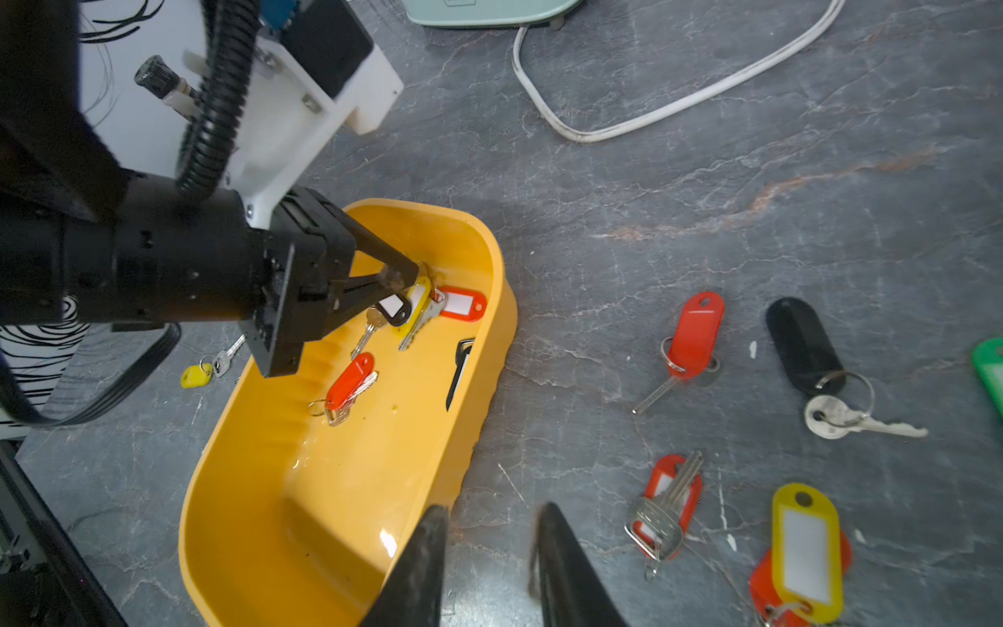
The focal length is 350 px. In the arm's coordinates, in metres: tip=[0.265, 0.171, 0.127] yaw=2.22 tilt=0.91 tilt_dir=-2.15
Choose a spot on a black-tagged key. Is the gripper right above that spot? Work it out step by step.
Black-tagged key: pixel (806, 351)
Going straight down, the gripper lands at: (577, 487)
Offset right in the picture ≈ 0.119 m
Offset up in the picture ≈ 0.061 m
Picture right, in the arm's axes = (cos(yaw), sin(yaw)) = (cos(2.22), sin(2.22)) = (-0.605, 0.797)
Picture up, in the arm's axes = (-sin(yaw), cos(yaw)) = (-0.797, -0.605)
Move = offset right · picture right + offset up · picture up = 0.119 · (-0.605, 0.797) + 0.061 · (-0.797, -0.605) = (-0.121, 0.058) m
New position = tip + move = (0.265, 0.171) + (-0.121, 0.058) = (0.144, 0.229) m
Distance to move = √((-0.121)² + 0.058²) = 0.134 m
Lined up (within 0.02 m)? 0.134 ≥ 0.02, so no
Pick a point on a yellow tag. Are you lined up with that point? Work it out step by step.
Yellow tag: pixel (806, 519)
Going straight down, the gripper lands at: (577, 487)
Offset right in the picture ≈ 0.100 m
Offset up in the picture ≈ -0.009 m
Picture right, in the arm's axes = (cos(yaw), sin(yaw)) = (cos(2.22), sin(2.22)) = (-0.605, 0.797)
Picture up, in the arm's axes = (-sin(yaw), cos(yaw)) = (-0.797, -0.605)
Move = offset right · picture right + offset up · picture up = 0.100 · (-0.605, 0.797) + (-0.009) · (-0.797, -0.605) = (-0.053, 0.085) m
New position = tip + move = (0.265, 0.171) + (-0.053, 0.085) = (0.212, 0.256) m
Distance to move = √((-0.053)² + 0.085²) = 0.100 m
Lined up (within 0.02 m)? 0.100 ≥ 0.02, so no
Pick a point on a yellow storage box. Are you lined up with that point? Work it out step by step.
Yellow storage box: pixel (308, 499)
Going straight down, the gripper lands at: (577, 487)
Offset right in the picture ≈ -0.198 m
Offset up in the picture ≈ -0.014 m
Picture right, in the arm's axes = (cos(yaw), sin(yaw)) = (cos(2.22), sin(2.22)) = (-0.605, 0.797)
Picture up, in the arm's axes = (-sin(yaw), cos(yaw)) = (-0.797, -0.605)
Move = offset right · picture right + offset up · picture up = -0.198 · (-0.605, 0.797) + (-0.014) · (-0.797, -0.605) = (0.131, -0.149) m
New position = tip + move = (0.265, 0.171) + (0.131, -0.149) = (0.396, 0.022) m
Distance to move = √(0.131² + (-0.149)²) = 0.198 m
Lined up (within 0.02 m)? 0.198 ≥ 0.02, so no
